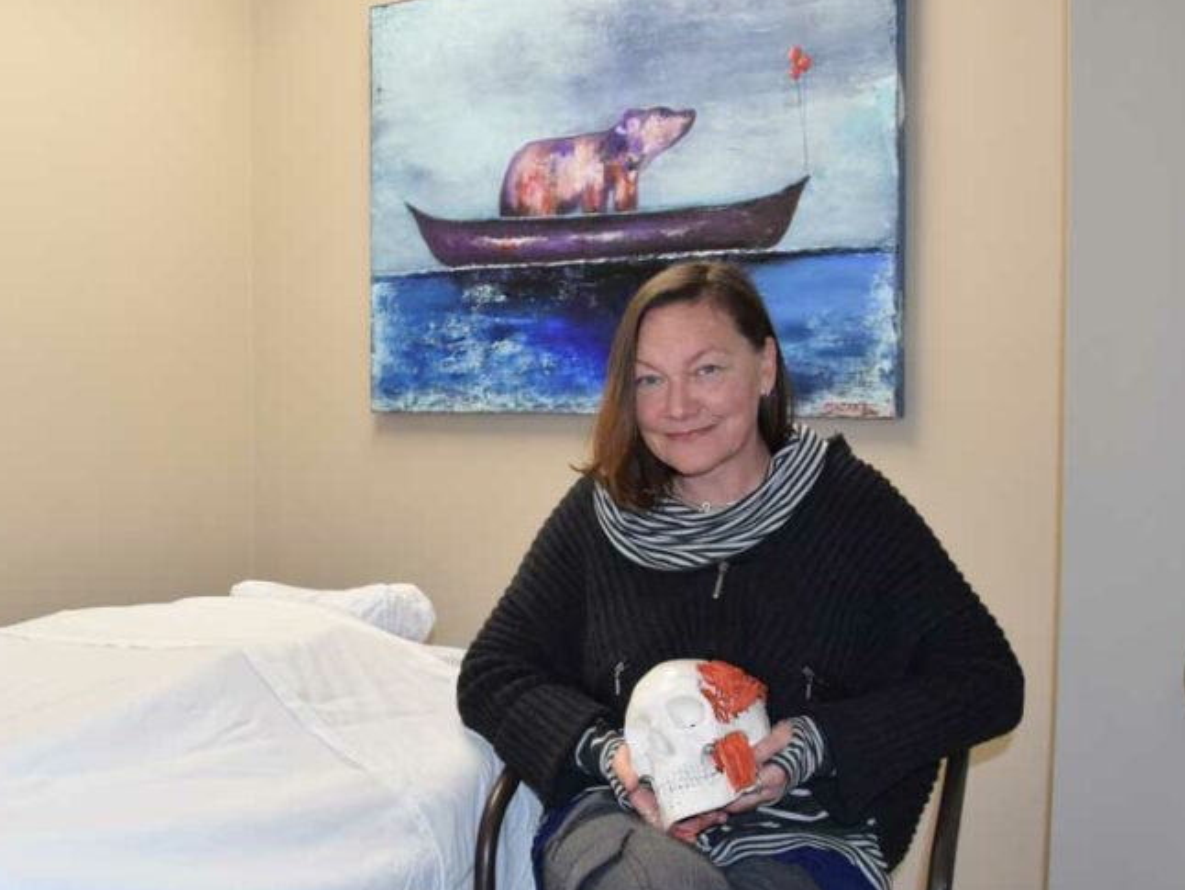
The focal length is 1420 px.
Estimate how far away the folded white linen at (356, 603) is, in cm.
262.7
